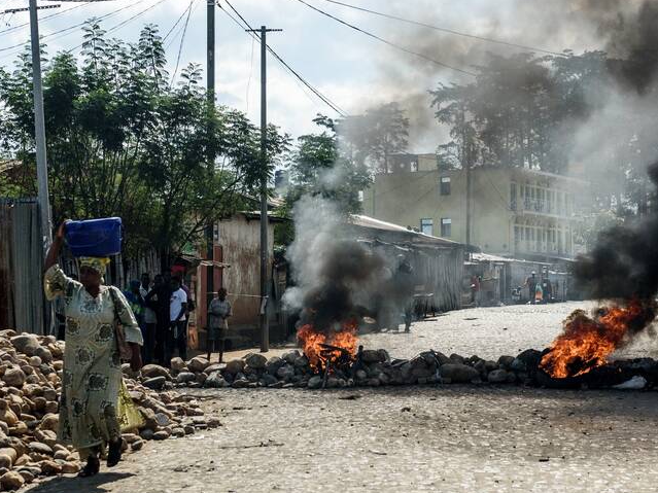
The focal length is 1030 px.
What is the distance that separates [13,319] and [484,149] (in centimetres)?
5013

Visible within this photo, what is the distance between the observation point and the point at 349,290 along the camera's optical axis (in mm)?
23592

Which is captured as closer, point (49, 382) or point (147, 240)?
point (49, 382)

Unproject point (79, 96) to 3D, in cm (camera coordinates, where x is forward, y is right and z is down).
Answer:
(1844, -447, -270)

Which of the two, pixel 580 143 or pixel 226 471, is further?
pixel 580 143

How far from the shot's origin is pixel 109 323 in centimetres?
835

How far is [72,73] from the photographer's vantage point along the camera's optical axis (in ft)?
61.2

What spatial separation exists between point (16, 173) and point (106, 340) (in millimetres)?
13009

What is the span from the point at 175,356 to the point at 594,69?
47.0 ft

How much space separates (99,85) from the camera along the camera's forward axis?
1896 centimetres

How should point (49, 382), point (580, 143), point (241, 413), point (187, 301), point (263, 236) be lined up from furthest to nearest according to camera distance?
point (580, 143) → point (263, 236) → point (187, 301) → point (241, 413) → point (49, 382)

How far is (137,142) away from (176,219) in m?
1.94

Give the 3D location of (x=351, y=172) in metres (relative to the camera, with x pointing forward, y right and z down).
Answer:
(33.78, 0.74, -2.43)

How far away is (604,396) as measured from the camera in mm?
14647

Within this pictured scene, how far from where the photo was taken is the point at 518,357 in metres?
16.4

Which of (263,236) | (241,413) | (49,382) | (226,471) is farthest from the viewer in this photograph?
(263,236)

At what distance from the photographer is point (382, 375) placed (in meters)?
16.5

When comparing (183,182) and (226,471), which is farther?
(183,182)

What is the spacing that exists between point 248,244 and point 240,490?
21.3 meters

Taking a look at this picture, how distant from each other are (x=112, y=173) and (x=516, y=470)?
1302cm

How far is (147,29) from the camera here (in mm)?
19299

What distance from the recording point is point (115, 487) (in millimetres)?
7827

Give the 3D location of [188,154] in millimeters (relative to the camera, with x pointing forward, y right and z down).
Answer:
(19999, -2721, -1781)
